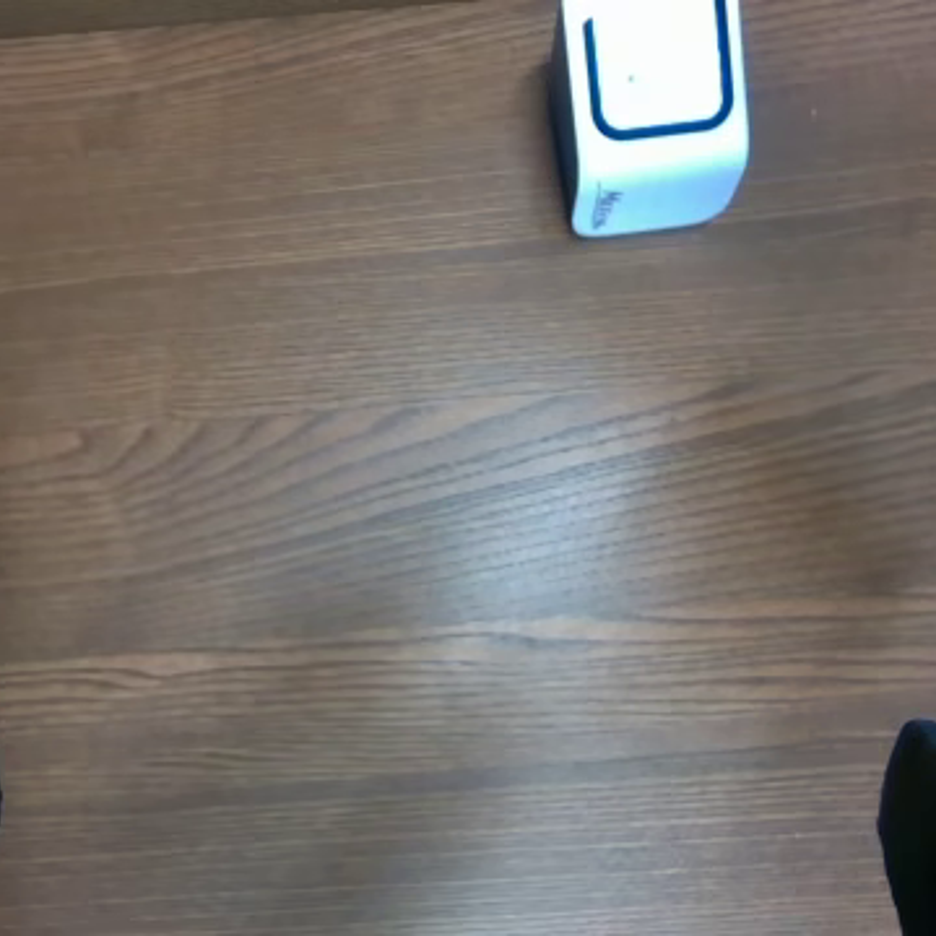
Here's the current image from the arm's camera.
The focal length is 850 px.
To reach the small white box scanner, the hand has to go right.
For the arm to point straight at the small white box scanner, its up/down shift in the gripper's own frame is 7.5 cm up.
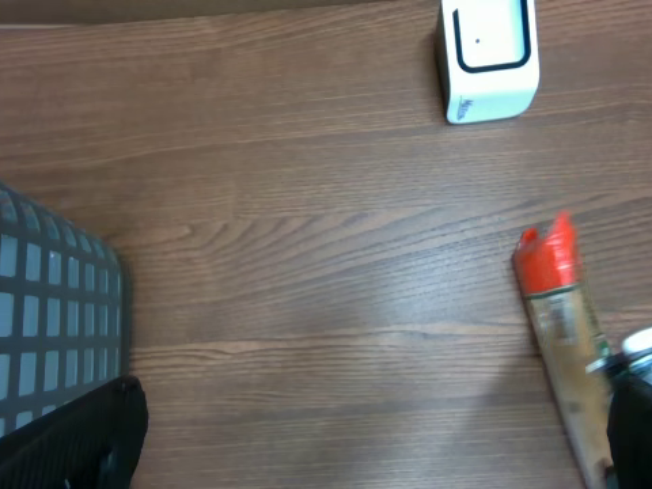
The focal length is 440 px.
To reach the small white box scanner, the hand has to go right.
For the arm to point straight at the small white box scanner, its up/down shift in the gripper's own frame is 7.5 cm up.
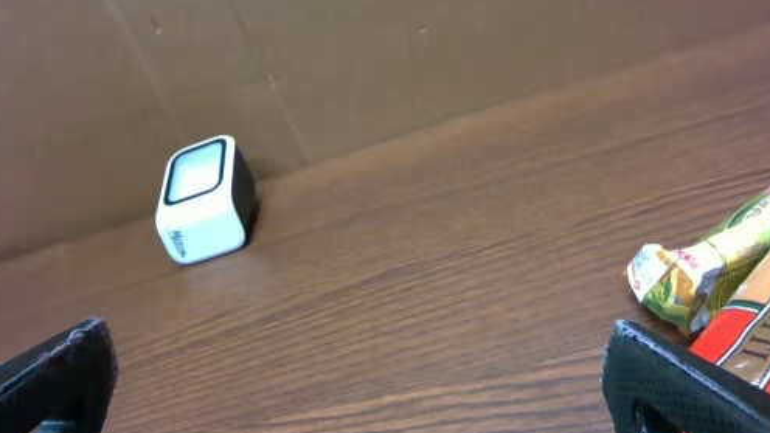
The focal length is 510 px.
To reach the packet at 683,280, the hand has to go right.
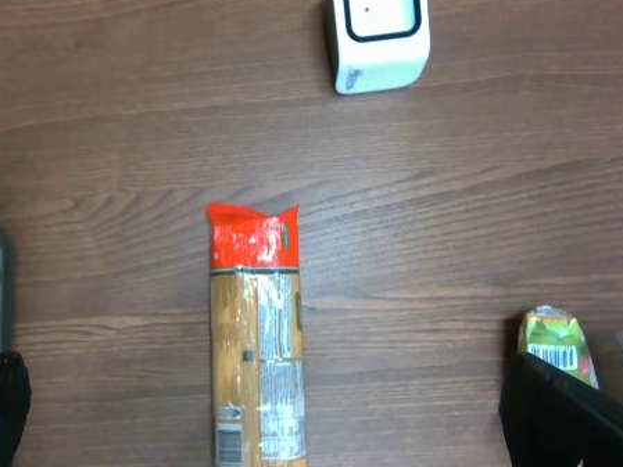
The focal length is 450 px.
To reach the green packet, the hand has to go right.
